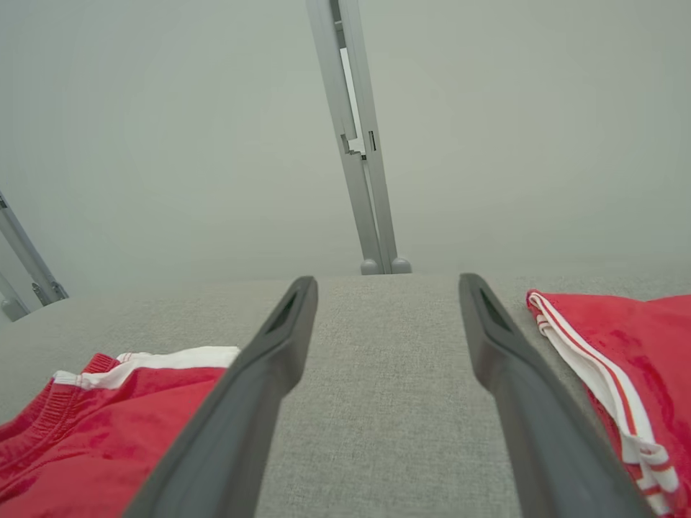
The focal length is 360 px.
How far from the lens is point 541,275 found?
14.35 inches

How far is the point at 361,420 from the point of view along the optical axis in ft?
0.810

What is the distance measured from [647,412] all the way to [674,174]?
548 millimetres

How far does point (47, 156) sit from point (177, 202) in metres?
0.352

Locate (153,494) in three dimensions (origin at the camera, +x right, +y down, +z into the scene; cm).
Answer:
(-2.9, 3.6, 5.5)

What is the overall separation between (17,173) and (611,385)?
1.270 metres

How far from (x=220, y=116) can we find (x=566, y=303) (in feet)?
2.230

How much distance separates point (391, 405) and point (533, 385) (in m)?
0.202

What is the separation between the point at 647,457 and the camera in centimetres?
15.3

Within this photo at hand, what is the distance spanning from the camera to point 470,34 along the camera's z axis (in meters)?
0.520

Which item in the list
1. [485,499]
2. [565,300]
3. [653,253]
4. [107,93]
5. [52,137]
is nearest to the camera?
[485,499]

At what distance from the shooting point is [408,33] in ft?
1.787

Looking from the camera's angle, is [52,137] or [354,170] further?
[52,137]

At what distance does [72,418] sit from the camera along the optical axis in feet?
0.903

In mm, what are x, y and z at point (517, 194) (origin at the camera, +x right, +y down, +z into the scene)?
(310, -115, 609)

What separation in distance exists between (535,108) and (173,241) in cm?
83.1

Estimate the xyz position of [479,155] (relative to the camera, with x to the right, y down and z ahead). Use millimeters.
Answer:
(235, -181, 597)

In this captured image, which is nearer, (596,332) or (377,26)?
(596,332)

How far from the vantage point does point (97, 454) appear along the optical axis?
22.9 cm

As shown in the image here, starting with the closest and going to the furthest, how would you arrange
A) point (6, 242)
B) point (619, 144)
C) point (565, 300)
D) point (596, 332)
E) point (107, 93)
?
1. point (596, 332)
2. point (565, 300)
3. point (619, 144)
4. point (107, 93)
5. point (6, 242)

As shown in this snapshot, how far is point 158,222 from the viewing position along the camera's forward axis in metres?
0.882

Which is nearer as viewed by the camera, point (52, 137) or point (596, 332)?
point (596, 332)

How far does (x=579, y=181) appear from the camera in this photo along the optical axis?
1.864 feet
